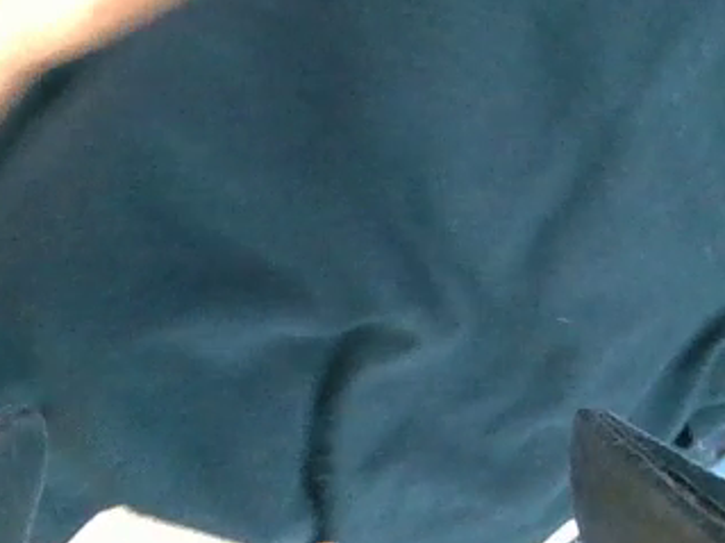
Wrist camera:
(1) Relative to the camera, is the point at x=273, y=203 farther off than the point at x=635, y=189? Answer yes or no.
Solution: No.
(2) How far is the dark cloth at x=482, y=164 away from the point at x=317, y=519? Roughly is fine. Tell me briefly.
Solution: That's roughly 10 cm.
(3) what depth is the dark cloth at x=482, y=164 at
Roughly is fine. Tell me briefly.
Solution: Roughly 21 cm from the viewpoint.
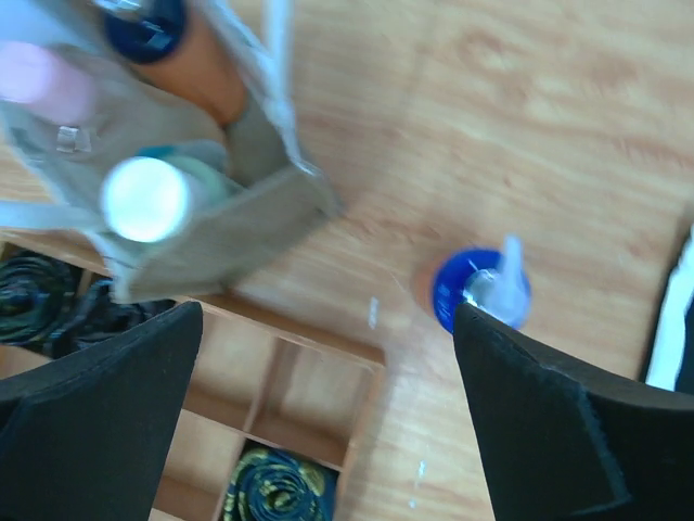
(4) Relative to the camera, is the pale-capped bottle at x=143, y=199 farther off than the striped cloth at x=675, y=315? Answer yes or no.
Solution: No.
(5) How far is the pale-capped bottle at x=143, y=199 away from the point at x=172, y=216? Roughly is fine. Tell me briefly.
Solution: That's roughly 2 cm.
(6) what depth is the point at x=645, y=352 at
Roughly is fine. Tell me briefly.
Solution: Roughly 36 cm from the viewpoint.
